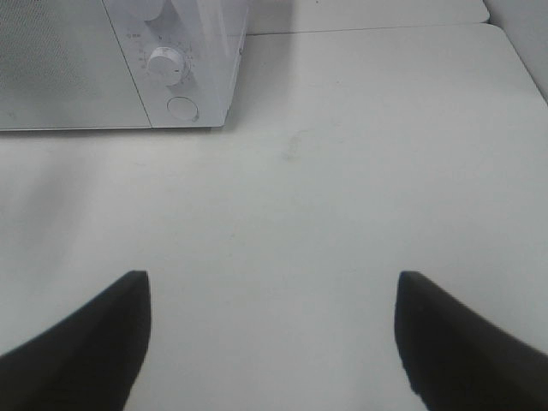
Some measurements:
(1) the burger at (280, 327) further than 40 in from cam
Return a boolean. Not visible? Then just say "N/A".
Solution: N/A
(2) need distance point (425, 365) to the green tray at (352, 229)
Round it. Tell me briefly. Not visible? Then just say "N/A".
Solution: N/A
